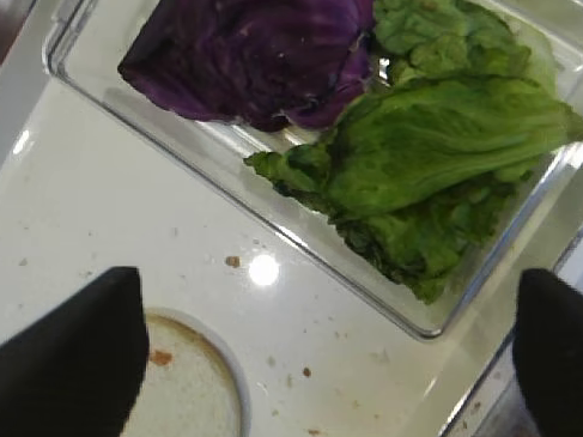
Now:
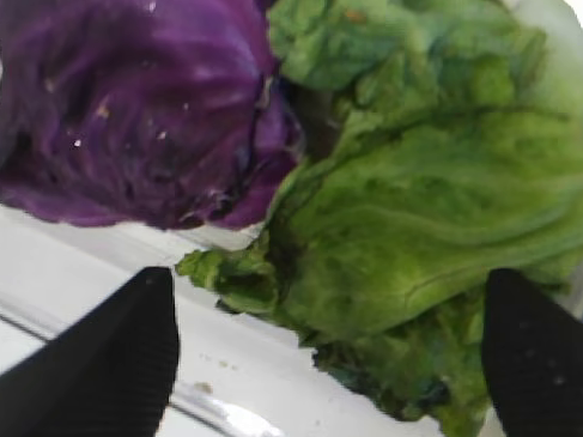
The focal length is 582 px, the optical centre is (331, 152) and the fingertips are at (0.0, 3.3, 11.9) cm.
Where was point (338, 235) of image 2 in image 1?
[378, 144]
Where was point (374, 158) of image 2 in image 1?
[419, 93]
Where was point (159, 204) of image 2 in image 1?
[266, 98]
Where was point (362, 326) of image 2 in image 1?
[380, 204]
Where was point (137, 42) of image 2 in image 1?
out of view
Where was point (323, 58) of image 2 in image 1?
[400, 28]
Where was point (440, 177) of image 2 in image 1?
[457, 110]
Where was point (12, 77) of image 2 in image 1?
out of view
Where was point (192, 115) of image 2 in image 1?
[305, 46]
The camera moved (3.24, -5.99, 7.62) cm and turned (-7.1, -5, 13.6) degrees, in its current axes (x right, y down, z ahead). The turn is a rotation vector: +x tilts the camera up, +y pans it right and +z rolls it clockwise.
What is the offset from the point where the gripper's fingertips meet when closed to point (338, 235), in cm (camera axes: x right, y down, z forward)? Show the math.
In image 1: (378, 144)
Lens distortion: small
Corrected for the turn = (378, 144) rotated by (7.1, 5, -13.6) degrees = (418, 54)
Parallax in y = 54 − 235 = -181 px
Pixels from centre = 54 − 152 = -98 px
Depth = (focal length × move down − pixels from centre × move ahead) / parallax = (582 × (-5.99) − (-98) × 7.62) / (-181) = (-3486.18 − (-746.76)) / (-181) = -2739.42 / (-181) = 15.1 cm
Right of the camera = (x − centre x) × depth / focal length = (338 − 331) × 15.1 / 582 = 0.2 cm
Down from the camera = (y − centre y) × depth / focal length = (235 − 152) × 15.1 / 582 = 2.2 cm
From the fingertips = (right, down, depth) − fingertips = (0.2, 2.2, 15.1) − (0.0, 3.3, 11.9) = (0.2, -1.1, 3.2) cm
Between the fingers? no
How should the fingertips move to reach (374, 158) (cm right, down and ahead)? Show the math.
In image 1: (419, 93)
Lens distortion: small
Corrected for the turn = (419, 93) rotated by (7.1, 5, -13.6) degrees = (448, -8)
Parallax in y = -8 − 158 = -166 px
Pixels from centre = -8 − 152 = -160 px
Depth = (focal length × move down − pixels from centre × move ahead) / parallax = (582 × (-5.99) − (-160) × 7.62) / (-166) = (-3486.18 − (-1219.2)) / (-166) = -2266.98 / (-166) = 13.7 cm
Right of the camera = (x − centre x) × depth / focal length = (374 − 331) × 13.7 / 582 = 1.0 cm
Down from the camera = (y − centre y) × depth / focal length = (158 − 152) × 13.7 / 582 = 0.1 cm
From the fingertips = (right, down, depth) − fingertips = (1.0, 0.1, 13.7) − (0.0, 3.3, 11.9) = (1.0, -3.2, 1.8) cm
Between the fingers? no
